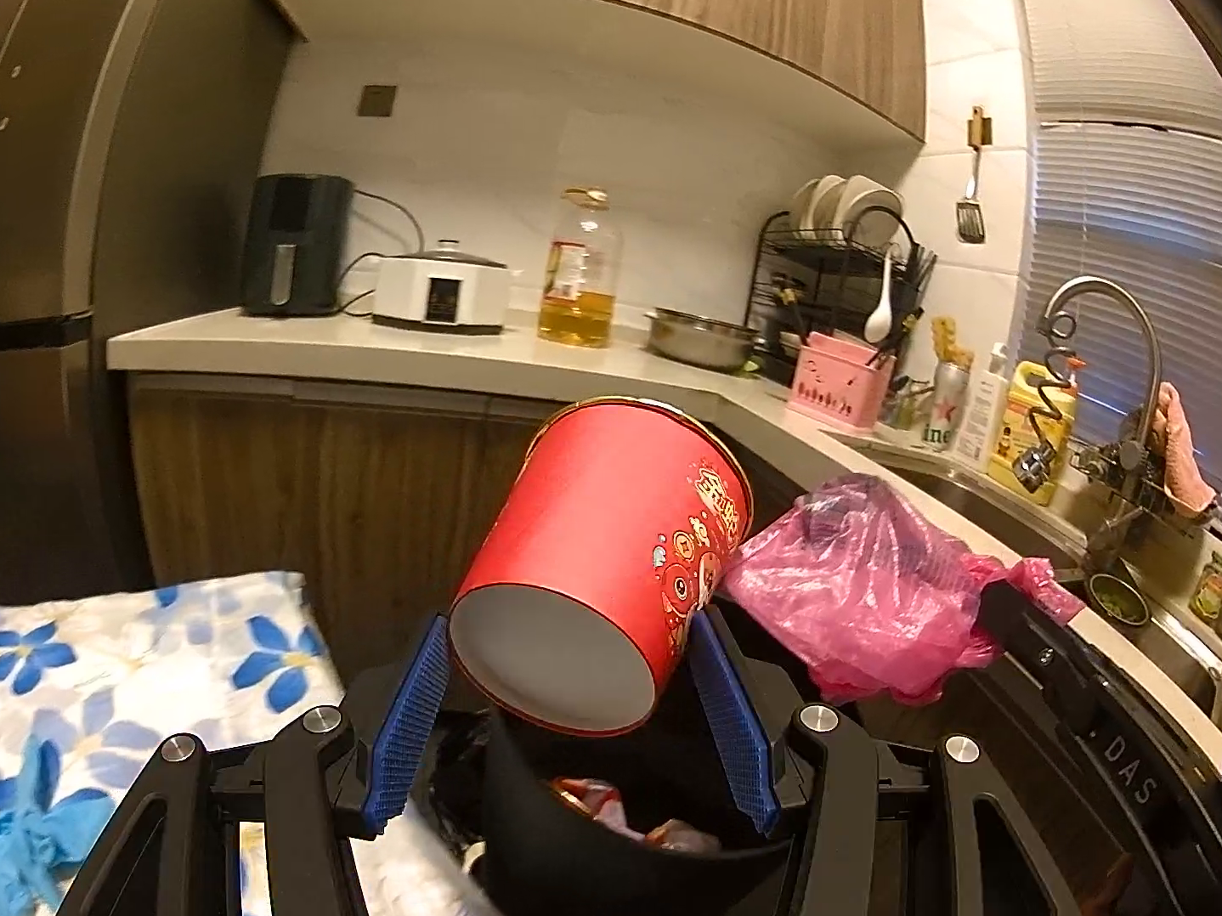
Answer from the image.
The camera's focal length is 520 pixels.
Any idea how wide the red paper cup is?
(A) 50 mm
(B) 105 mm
A

